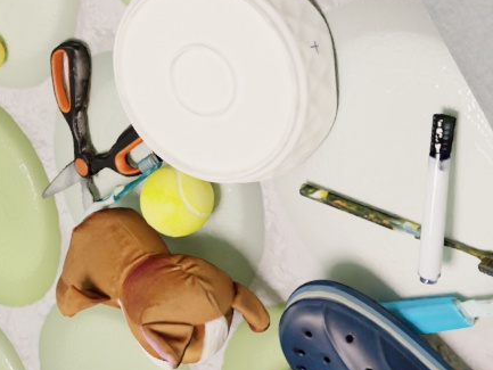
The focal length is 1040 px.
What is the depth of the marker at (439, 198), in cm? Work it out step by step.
Opposite edges: (444, 112), (427, 284)
Real size across the line of sight ~ 12.8 cm
Apparent size = sqrt((444 - 427)**2 + (284 - 112)**2) = 173 px
Depth = focal length * real size / apparent size = 1040 * 12.8 / 173 = 76.9 cm
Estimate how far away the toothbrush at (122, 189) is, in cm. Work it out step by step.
Opposite edges: (86, 211), (160, 159)
Real size across the line of sight ~ 8.4 cm
Apparent size = sqrt((160 - 86)**2 + (211 - 159)**2) = 90 px
Depth = focal length * real size / apparent size = 1040 * 8.4 / 90 = 97.1 cm
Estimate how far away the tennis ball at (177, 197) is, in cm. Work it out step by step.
Opposite edges: (139, 201), (215, 201)
Real size across the line of sight ~ 6.8 cm
Apparent size = 215 - 139 = 76 px
Depth = focal length * real size / apparent size = 1040 * 6.8 / 76 = 93.1 cm
